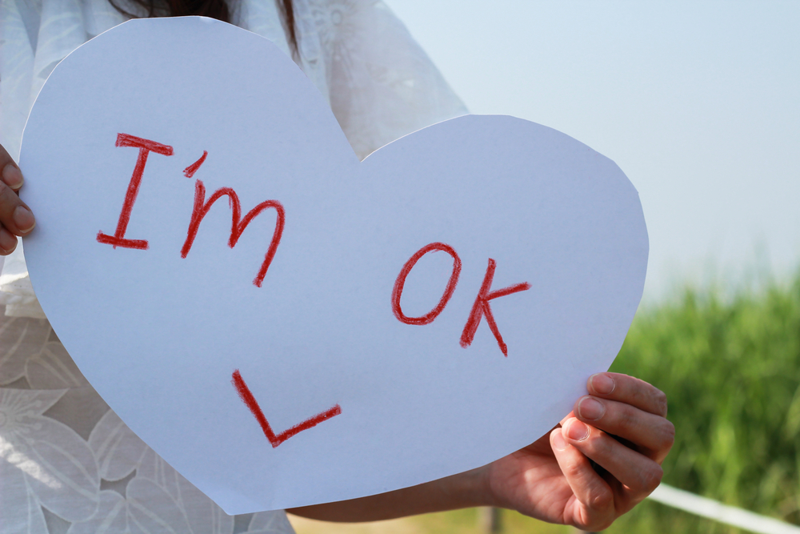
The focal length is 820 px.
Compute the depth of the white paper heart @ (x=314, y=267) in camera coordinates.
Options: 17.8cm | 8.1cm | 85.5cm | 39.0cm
39.0cm

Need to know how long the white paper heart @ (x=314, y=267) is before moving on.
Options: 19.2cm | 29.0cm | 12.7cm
29.0cm

